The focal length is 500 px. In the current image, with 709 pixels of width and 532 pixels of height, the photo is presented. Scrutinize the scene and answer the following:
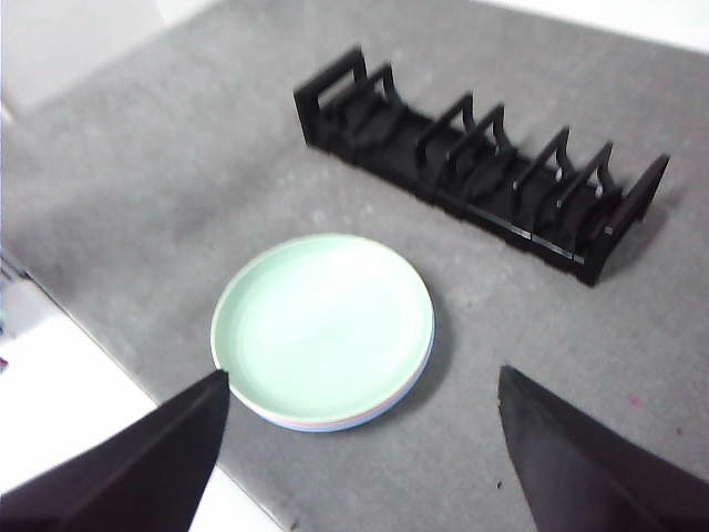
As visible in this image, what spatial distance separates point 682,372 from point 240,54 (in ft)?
2.524

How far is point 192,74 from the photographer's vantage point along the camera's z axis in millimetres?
819

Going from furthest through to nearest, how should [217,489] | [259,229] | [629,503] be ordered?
[259,229]
[217,489]
[629,503]

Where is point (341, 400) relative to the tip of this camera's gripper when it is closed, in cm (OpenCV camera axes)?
(-2.0, 8.9, 31.4)

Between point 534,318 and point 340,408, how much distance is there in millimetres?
199

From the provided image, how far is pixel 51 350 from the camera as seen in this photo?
52.0cm

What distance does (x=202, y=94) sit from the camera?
779 mm

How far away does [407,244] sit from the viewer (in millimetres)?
548

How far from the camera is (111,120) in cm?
76.8

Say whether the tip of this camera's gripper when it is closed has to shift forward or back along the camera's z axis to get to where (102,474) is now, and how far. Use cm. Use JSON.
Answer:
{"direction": "back", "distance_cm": 4.6}

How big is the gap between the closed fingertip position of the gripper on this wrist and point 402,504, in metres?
0.310

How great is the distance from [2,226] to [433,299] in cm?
56.4

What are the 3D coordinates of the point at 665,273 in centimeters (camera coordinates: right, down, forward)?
(29.0, 0.8, 48.3)

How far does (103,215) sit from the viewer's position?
63.6 cm

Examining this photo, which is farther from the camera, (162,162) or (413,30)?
(413,30)

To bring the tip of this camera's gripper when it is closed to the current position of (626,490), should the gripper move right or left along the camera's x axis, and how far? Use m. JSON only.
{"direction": "right", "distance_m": 0.037}

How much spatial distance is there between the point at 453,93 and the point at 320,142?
8.05 inches

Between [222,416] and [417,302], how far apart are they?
1.212ft

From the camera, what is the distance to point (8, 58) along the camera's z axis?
1.311 m

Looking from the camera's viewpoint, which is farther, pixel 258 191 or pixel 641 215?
pixel 258 191

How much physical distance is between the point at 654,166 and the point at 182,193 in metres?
0.535

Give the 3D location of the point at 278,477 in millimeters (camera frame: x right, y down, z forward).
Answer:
(-70, 175, 414)

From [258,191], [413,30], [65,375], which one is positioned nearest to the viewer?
[65,375]

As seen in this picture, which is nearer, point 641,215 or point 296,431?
point 296,431

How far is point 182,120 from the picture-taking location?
74.5cm

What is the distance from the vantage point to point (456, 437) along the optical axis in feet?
1.361

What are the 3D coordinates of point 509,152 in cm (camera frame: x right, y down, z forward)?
(16.4, -12.7, 56.6)
